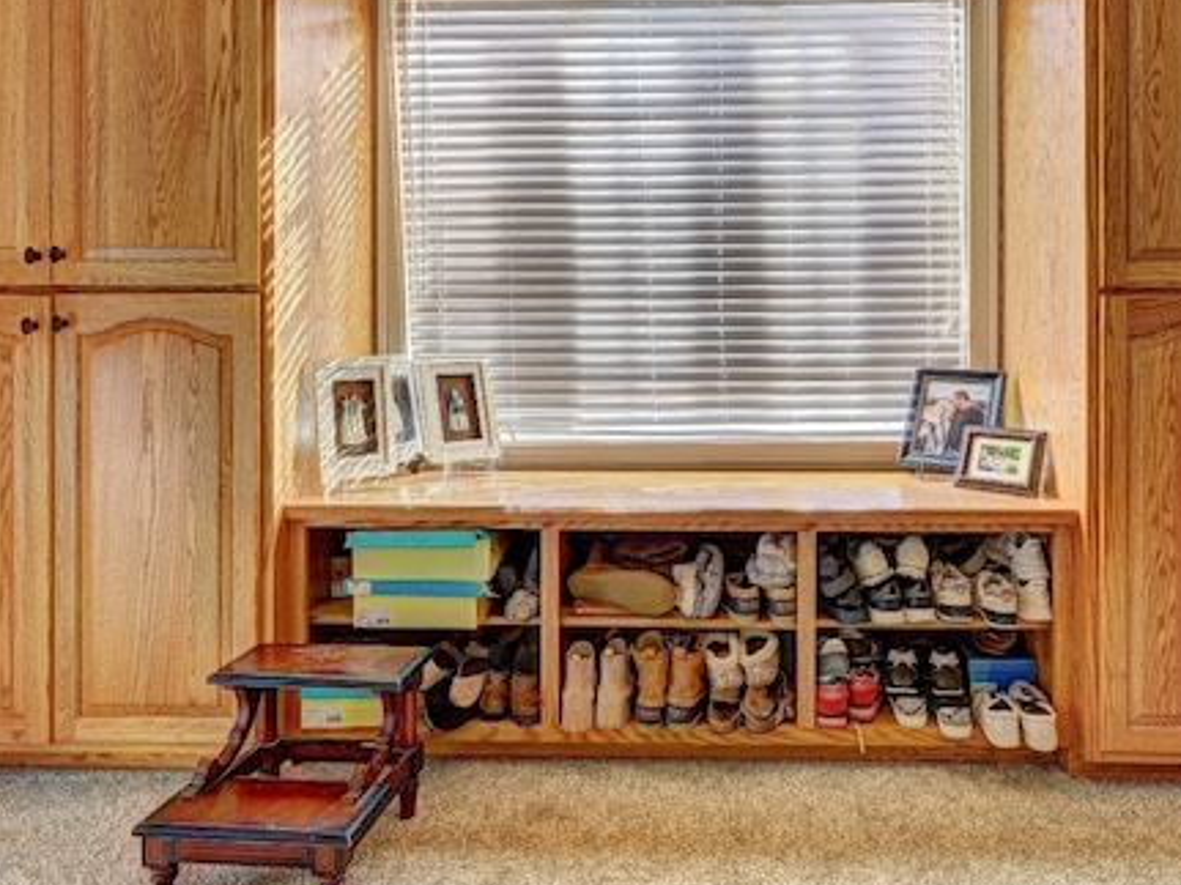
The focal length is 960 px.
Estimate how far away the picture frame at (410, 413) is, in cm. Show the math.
Edges: (396, 354), (413, 470)
Physical size across the view ≈ 31.4 cm
Size in the image = sqrt((413 - 396)^2 + (470 - 354)^2) = 117 px
Depth = focal length * physical size / size in the image = 960 * 31.4 / 117 = 257.6 cm
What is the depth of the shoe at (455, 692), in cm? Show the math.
Edges: (448, 642), (448, 732)
Physical size across the view ≈ 21.5 cm
Size in the image = 732 - 642 = 90 px
Depth = focal length * physical size / size in the image = 960 * 21.5 / 90 = 229.3 cm
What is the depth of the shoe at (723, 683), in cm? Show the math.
Edges: (722, 632), (726, 733)
Physical size across the view ≈ 24.1 cm
Size in the image = sqrt((726 - 722)^2 + (733 - 632)^2) = 101 px
Depth = focal length * physical size / size in the image = 960 * 24.1 / 101 = 229.1 cm
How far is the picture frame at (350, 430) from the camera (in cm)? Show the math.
Edges: (349, 358), (357, 482)
Physical size across the view ≈ 31.6 cm
Size in the image = sqrt((357 - 349)^2 + (482 - 358)^2) = 124 px
Depth = focal length * physical size / size in the image = 960 * 31.6 / 124 = 244.6 cm
